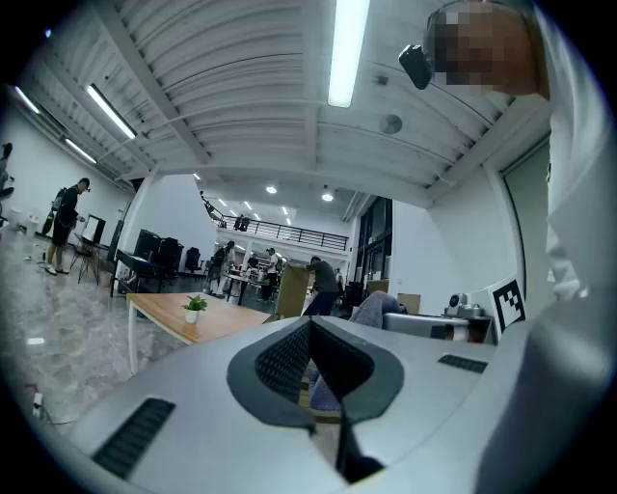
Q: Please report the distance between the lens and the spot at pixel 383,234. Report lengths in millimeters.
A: about 4187 millimeters
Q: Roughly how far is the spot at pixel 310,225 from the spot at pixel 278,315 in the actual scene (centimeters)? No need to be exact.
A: about 504 centimeters
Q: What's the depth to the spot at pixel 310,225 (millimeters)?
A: about 6845 millimeters
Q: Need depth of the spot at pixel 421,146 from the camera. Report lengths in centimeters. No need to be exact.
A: about 126 centimeters
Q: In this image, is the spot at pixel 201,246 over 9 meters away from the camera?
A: no
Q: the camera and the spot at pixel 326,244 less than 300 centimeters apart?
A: no
